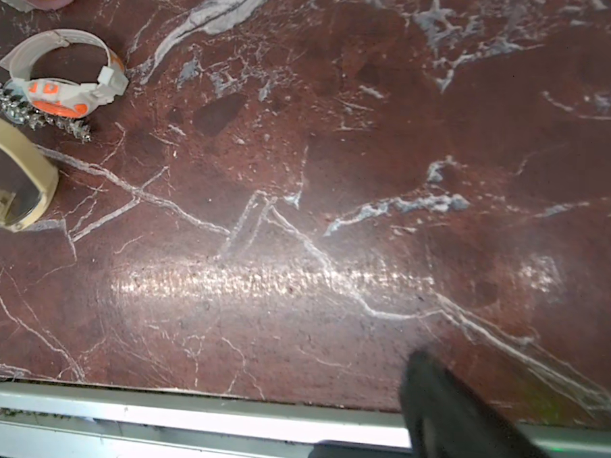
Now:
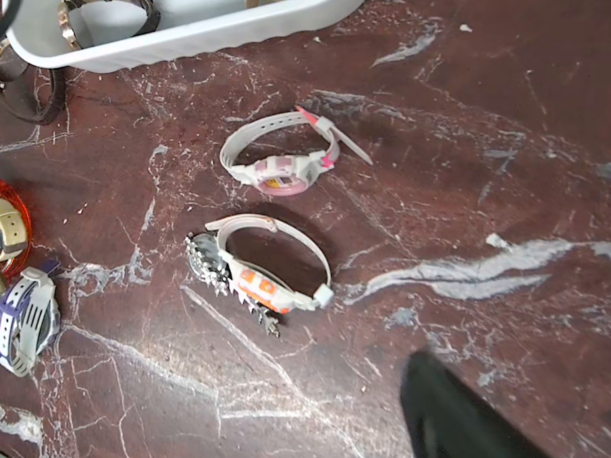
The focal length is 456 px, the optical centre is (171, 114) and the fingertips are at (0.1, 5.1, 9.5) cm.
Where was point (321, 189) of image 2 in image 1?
out of view
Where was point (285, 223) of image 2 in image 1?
[68, 29]
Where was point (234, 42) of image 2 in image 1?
out of view
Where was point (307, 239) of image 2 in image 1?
[91, 36]
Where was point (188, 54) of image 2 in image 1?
out of view
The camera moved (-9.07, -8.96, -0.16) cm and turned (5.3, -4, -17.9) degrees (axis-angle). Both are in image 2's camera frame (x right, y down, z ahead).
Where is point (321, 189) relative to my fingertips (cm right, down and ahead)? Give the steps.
Same point in image 1: out of view, so can't triangulate
Depth by eye ≈ 26.0 cm
Right of the camera ≈ 8.6 cm
Down from the camera ≈ 4.0 cm
Offset = (right, down, depth) − fingertips = (8.6, 4.0, 26.0) − (0.1, 5.1, 9.5) = (8.5, -1.1, 16.5) cm
Is that point where the fingertips would close? no
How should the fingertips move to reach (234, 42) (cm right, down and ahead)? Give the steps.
Same point in image 1: out of view, so can't triangulate
Depth by eye ≈ 27.8 cm
Right of the camera ≈ 3.8 cm
Down from the camera ≈ -4.1 cm
Offset = (right, down, depth) − fingertips = (3.8, -4.1, 27.8) − (0.1, 5.1, 9.5) = (3.7, -9.2, 18.3) cm
Is that point where the fingertips would close? no
